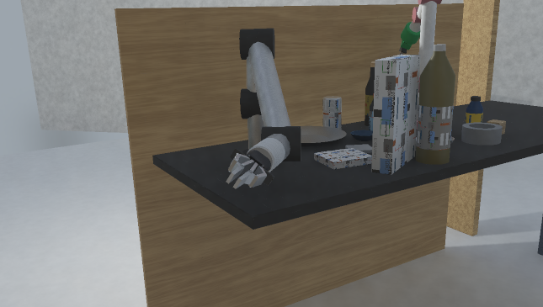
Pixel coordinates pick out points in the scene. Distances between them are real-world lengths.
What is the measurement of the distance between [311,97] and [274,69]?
78.4 cm

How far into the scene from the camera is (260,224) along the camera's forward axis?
102.6 cm

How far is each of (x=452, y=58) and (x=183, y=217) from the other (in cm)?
151.8

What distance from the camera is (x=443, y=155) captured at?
1.337 meters

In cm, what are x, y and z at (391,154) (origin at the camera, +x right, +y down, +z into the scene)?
(29.9, 0.2, 125.0)

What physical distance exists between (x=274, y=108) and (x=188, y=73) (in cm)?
65.9

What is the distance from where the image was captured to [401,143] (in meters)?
1.297

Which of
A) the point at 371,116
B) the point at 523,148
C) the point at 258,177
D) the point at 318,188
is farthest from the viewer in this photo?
the point at 371,116

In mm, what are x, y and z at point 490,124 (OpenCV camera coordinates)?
(691, -90, 1589)

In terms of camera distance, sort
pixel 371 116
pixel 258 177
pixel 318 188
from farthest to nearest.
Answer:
pixel 371 116
pixel 318 188
pixel 258 177

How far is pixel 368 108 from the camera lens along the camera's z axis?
1.836 metres

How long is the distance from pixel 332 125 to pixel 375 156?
486mm

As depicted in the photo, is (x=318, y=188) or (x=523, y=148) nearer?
(x=318, y=188)

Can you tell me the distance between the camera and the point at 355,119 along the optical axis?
2191 mm

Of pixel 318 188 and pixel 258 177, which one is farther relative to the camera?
pixel 318 188

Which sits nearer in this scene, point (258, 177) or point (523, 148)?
point (258, 177)

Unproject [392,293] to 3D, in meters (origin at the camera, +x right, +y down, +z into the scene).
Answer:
(0.558, 0.647, 2.280)

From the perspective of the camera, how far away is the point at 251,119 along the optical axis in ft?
4.400

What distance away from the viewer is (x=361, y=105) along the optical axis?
2193 millimetres

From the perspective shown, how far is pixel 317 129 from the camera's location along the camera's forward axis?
1749 mm

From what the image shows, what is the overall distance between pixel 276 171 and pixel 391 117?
12.84 inches

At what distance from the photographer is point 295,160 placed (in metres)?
1.140

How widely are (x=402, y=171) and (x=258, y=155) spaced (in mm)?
469
